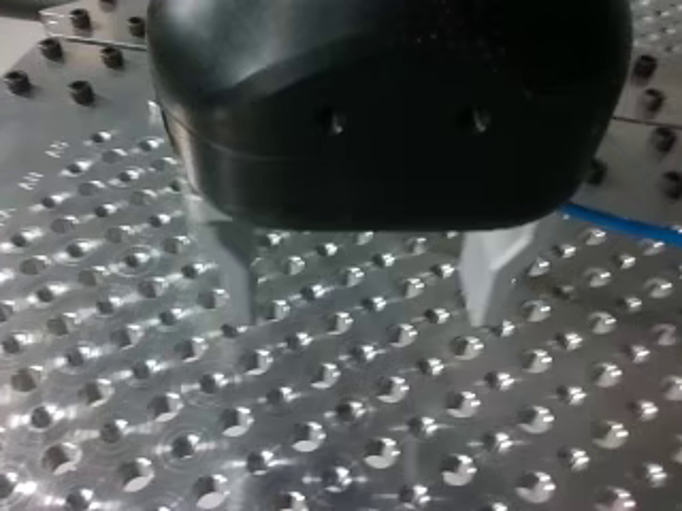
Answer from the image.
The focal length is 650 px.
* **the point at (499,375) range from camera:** 18.8 cm
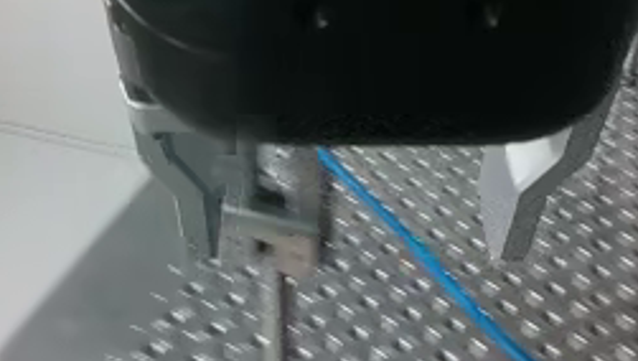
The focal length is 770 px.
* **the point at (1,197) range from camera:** 148.9 cm
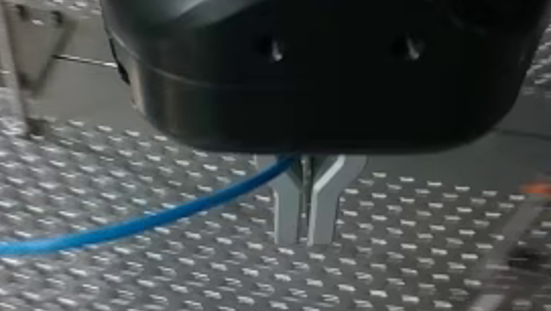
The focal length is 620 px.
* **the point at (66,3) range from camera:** 53.5 cm
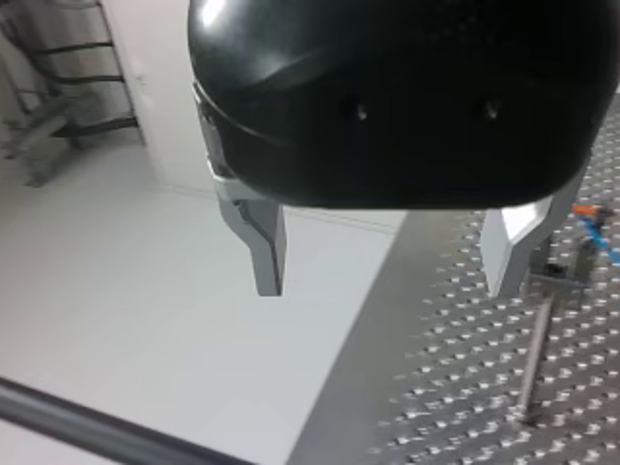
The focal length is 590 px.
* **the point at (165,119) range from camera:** 168.9 cm
